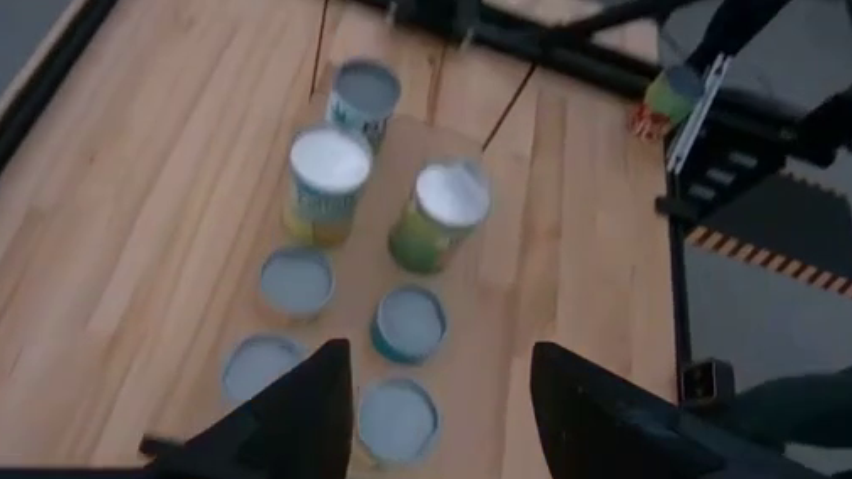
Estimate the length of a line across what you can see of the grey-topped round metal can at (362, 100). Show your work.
Real size ≈ 5.9 cm
Opposite edges: (331, 88), (393, 112)
Size in the image = √((393 − 331)² + (112 − 88)²) = 66 px
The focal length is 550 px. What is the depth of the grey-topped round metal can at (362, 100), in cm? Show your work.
Distance from the camera = focal length × real size / size in the image = 550 × 5.9 / 66 = 49.2 cm
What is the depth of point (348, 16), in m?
0.719
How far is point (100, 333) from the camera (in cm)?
47.2
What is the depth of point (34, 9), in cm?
165.9
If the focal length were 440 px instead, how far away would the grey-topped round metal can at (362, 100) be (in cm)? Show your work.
Distance from the camera = focal length × real size / size in the image = 440 × 5.9 / 66 = 39.3 cm
